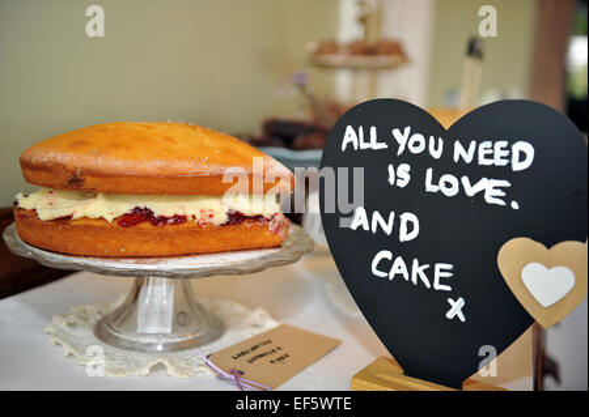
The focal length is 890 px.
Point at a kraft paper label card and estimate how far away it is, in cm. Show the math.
Pixel: (274, 354)
Endpoints: (212, 362), (339, 341)
Size in pixels = sqrt((339 - 212)^2 + (362 - 341)^2) = 129 px
Actual size: about 9.7 cm
Depth = focal length * actual size / size in pixels = 890 * 9.7 / 129 = 66.9 cm
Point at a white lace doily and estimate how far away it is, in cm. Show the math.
Pixel: (139, 361)
Endpoints: (53, 343), (275, 324)
Size in pixels = sqrt((275 - 53)^2 + (343 - 324)^2) = 223 px
Actual size: about 17.3 cm
Depth = focal length * actual size / size in pixels = 890 * 17.3 / 223 = 69.0 cm
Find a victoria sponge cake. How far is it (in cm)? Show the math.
Pixel: (151, 192)
Endpoints: (17, 195), (287, 192)
Size in pixels = sqrt((287 - 17)^2 + (195 - 192)^2) = 270 px
Actual size: about 20.2 cm
Depth = focal length * actual size / size in pixels = 890 * 20.2 / 270 = 66.6 cm
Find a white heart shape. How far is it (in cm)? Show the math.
Pixel: (547, 283)
Endpoints: (521, 277), (572, 288)
Size in pixels = sqrt((572 - 521)^2 + (288 - 277)^2) = 52 px
Actual size: about 3.2 cm
Depth = focal length * actual size / size in pixels = 890 * 3.2 / 52 = 54.8 cm
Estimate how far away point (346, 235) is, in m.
0.633
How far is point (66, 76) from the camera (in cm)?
83.0
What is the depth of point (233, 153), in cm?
69.0
